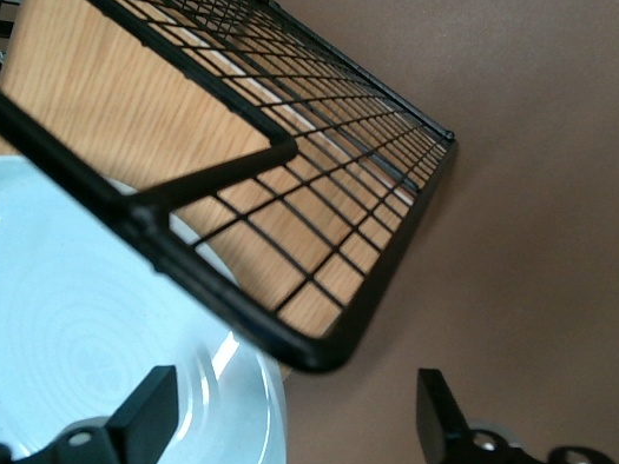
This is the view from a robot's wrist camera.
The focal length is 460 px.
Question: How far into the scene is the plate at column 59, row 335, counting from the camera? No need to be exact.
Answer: It's 8 in away.

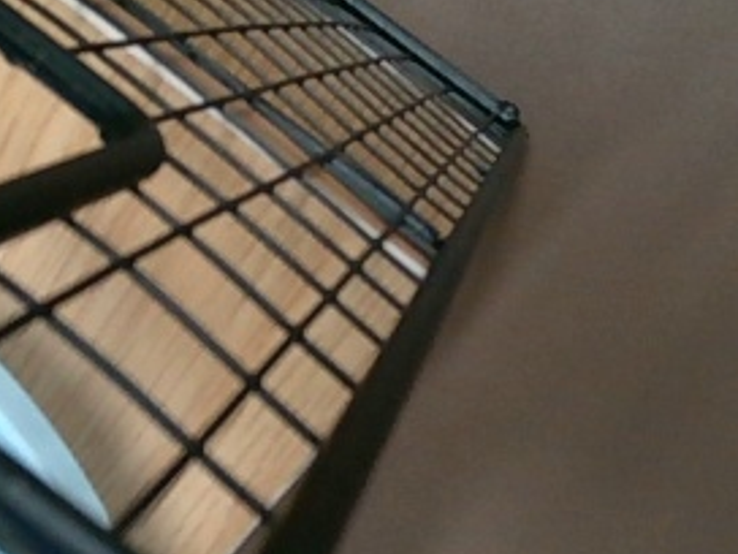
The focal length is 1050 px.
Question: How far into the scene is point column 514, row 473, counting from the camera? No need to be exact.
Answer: It's 12 in away.

